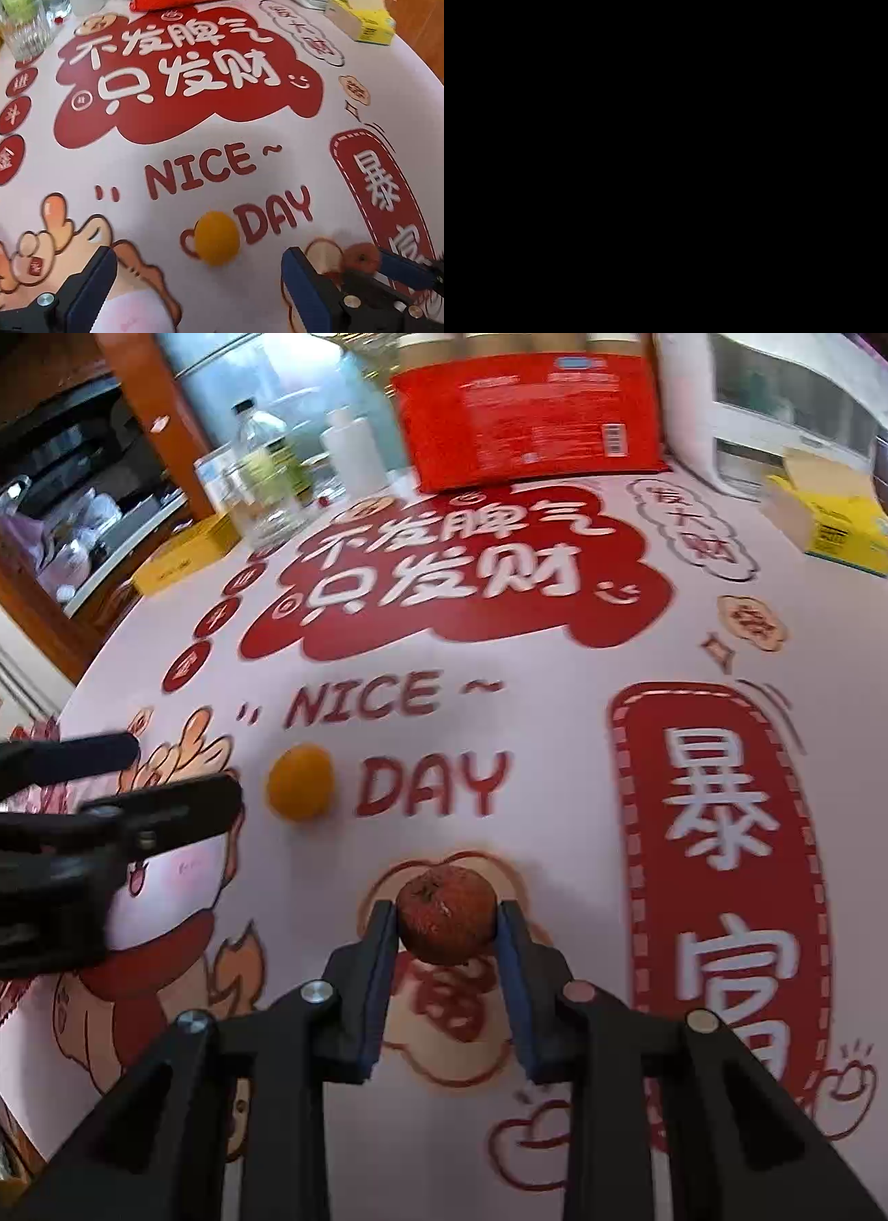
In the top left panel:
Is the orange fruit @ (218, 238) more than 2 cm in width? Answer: Yes.
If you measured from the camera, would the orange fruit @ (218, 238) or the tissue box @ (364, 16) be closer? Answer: The orange fruit.
